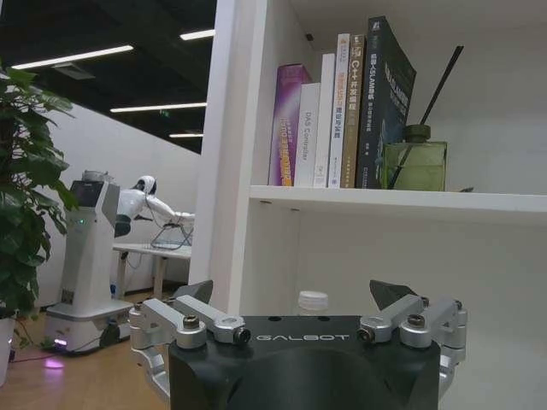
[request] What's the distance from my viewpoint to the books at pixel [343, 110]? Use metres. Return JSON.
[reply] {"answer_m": 0.481}
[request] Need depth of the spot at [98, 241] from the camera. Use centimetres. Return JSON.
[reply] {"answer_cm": 246.6}
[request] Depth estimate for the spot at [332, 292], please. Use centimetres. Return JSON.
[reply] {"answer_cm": 65.1}
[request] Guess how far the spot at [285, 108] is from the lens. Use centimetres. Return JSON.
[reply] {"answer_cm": 52.5}
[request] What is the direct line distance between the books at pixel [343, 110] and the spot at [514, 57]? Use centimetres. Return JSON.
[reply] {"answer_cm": 34.2}
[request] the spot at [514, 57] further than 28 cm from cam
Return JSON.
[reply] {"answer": true}
